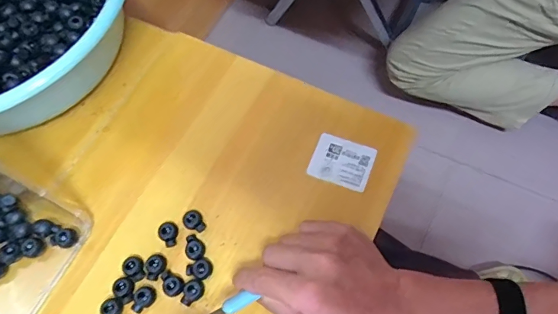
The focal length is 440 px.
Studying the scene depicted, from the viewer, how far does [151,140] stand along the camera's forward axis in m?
0.45

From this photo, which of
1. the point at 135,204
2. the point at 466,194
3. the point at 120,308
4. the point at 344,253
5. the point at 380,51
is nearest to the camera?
the point at 344,253

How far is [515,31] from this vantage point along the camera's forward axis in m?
0.69

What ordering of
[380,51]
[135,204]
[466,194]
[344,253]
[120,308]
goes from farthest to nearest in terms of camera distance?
[380,51]
[466,194]
[135,204]
[120,308]
[344,253]

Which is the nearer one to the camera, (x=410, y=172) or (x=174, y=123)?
(x=174, y=123)

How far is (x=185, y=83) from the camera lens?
46.3 cm

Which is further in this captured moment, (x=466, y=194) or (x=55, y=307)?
(x=466, y=194)

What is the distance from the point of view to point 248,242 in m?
0.40

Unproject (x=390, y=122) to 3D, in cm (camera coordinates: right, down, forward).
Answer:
(11.3, -3.5, 43.2)

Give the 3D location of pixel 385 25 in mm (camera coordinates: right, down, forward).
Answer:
(228, -280, 914)

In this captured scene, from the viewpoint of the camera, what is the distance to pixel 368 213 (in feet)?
1.32

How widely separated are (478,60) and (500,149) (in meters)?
0.23

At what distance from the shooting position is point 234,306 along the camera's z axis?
1.140 feet

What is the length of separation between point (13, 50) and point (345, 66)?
71.3 cm

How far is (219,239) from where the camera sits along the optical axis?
40.9cm

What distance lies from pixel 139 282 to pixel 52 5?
0.29 meters

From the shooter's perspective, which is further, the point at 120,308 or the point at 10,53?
the point at 10,53

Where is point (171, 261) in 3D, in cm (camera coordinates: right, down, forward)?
(-9.6, 9.4, 40.7)

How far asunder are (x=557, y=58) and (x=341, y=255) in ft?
2.21

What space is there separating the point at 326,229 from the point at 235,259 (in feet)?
0.31

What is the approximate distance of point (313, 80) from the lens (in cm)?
107.8

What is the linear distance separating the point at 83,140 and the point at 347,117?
26.6cm

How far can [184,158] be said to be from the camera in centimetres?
43.8
